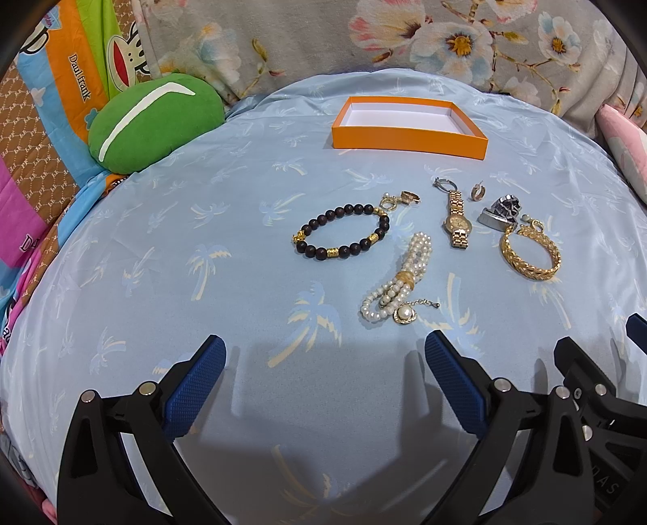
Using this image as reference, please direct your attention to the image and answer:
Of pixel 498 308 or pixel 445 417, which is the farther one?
pixel 498 308

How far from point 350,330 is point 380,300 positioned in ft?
0.081

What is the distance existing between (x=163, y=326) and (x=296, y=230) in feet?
0.419

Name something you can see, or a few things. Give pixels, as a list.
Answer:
- cartoon bedsheet [75, 77]

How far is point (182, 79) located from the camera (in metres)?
0.437

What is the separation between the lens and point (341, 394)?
0.111 m

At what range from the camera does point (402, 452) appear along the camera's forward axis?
8.6cm

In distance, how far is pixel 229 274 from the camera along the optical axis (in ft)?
0.568

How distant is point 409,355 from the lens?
119 mm

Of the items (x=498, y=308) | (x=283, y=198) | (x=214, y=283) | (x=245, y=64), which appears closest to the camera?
(x=498, y=308)

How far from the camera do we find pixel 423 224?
0.609 feet

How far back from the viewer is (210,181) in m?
0.288

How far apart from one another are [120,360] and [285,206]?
196mm

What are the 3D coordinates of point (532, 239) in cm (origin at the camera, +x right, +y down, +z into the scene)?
(18.3, -2.0, 16.1)

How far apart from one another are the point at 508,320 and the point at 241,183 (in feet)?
0.939

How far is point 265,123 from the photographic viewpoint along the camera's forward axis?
1.344ft

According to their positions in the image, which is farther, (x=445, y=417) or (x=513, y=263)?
(x=513, y=263)

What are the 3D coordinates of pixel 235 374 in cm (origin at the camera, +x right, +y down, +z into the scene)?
(-4.9, 6.3, 12.2)
